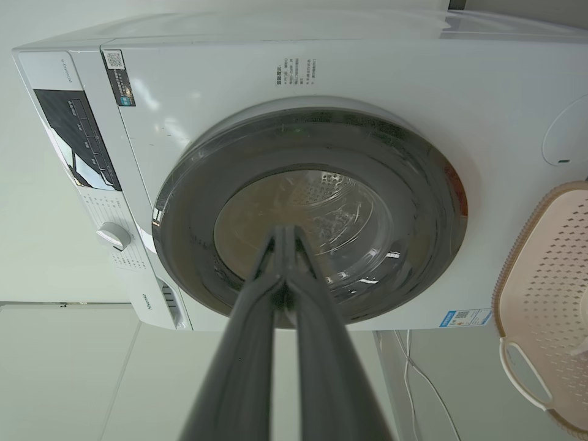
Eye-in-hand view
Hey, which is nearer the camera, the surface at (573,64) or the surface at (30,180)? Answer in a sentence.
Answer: The surface at (573,64) is closer to the camera.
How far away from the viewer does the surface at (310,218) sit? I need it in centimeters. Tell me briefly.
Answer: About 57.2 centimeters.
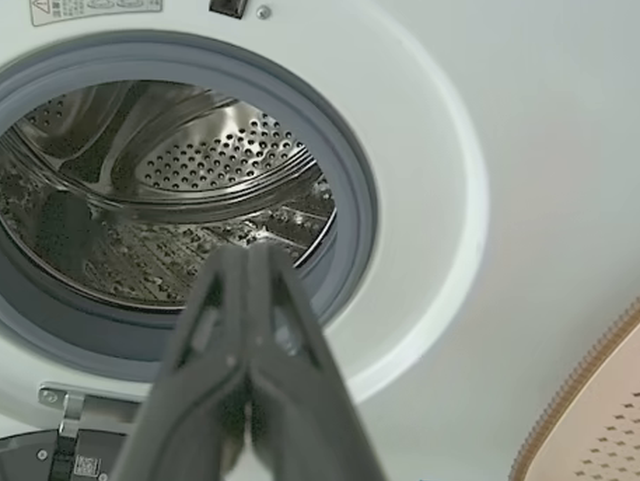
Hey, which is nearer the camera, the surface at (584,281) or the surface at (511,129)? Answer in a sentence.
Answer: The surface at (511,129) is closer to the camera.
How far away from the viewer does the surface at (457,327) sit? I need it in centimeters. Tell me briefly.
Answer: About 61.0 centimeters.
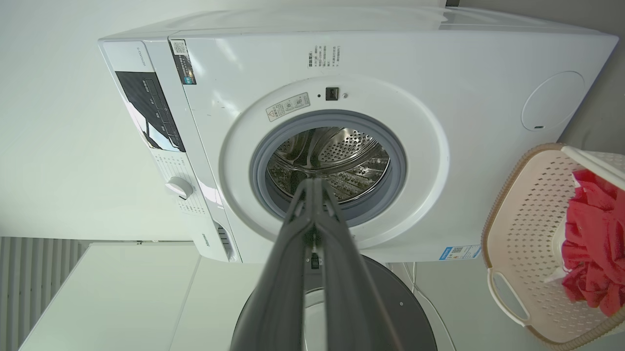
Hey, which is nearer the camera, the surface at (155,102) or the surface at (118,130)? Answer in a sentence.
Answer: The surface at (155,102) is closer to the camera.
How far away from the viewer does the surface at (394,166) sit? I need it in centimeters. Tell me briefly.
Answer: About 52.0 centimeters.
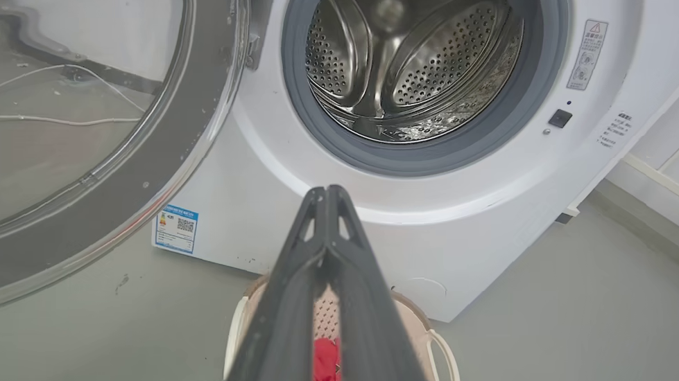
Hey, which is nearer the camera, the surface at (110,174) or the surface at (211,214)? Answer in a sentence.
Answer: The surface at (110,174) is closer to the camera.
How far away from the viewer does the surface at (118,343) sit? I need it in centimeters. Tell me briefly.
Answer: About 51.5 centimeters.
